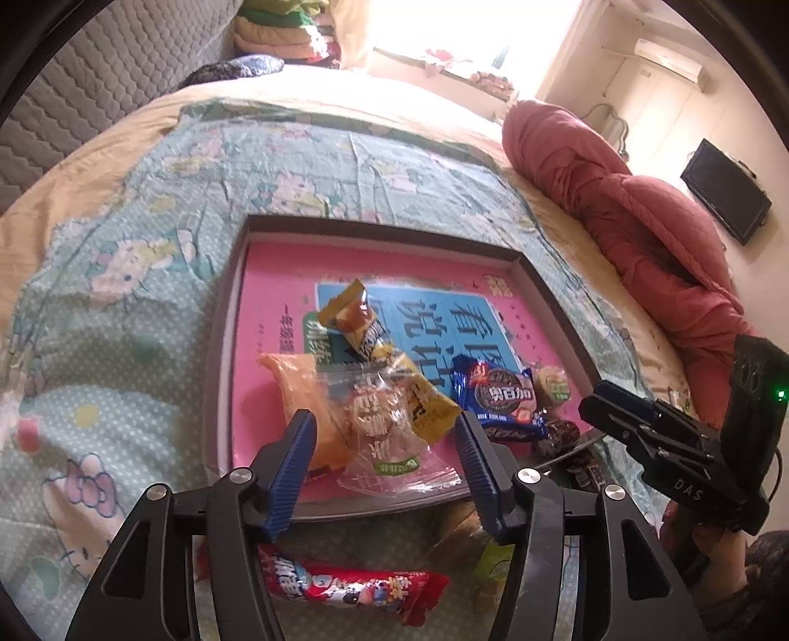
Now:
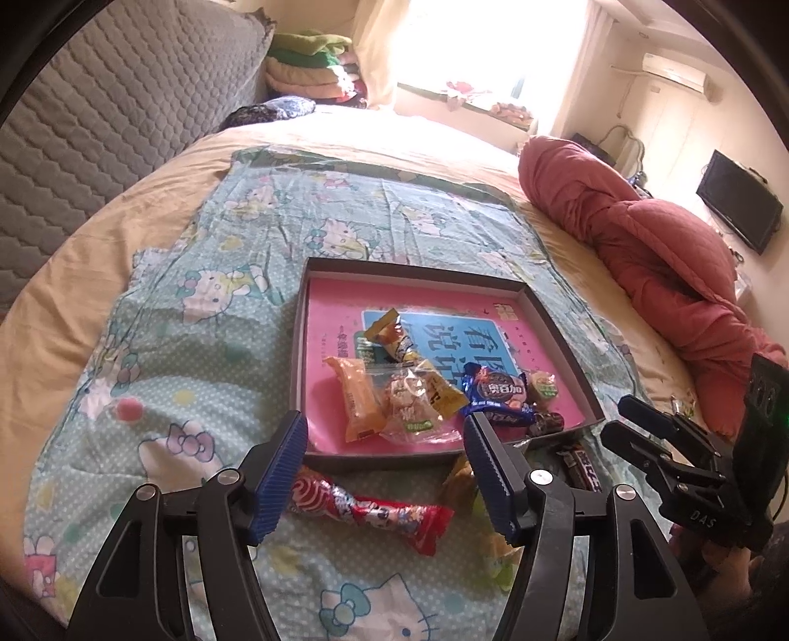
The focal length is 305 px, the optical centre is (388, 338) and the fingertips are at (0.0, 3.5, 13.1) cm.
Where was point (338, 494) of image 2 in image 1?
[283, 572]
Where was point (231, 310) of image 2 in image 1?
[144, 290]
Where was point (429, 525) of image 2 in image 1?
[416, 599]
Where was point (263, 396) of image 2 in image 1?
[180, 411]
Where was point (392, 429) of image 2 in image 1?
[357, 472]
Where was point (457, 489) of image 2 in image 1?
[452, 549]
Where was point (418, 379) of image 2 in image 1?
[394, 392]
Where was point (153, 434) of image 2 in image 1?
[53, 472]
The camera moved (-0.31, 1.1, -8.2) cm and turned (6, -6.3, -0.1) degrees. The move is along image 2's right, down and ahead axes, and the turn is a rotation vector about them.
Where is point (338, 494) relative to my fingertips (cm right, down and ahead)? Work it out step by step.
In image 1: (283, 572)
Lens distortion: too large to triangulate
Estimated depth: about 17.0 cm
Right of the camera: about -3.1 cm
Down from the camera: about 9.7 cm
From the fingertips = (right, down, depth) - fingertips = (-3.1, 9.7, 17.0) - (0.0, 3.5, 13.1) = (-3.1, 6.2, 3.9) cm
Between the fingers? no
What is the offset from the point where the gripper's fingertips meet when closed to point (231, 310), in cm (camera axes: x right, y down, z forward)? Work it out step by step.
In image 1: (144, 290)
Lens distortion: too large to triangulate
Estimated depth: about 26.7 cm
Right of the camera: about -15.2 cm
Down from the camera: about -2.7 cm
From the fingertips = (right, down, depth) - fingertips = (-15.2, -2.7, 26.7) - (0.0, 3.5, 13.1) = (-15.2, -6.2, 13.6) cm
Between the fingers? no
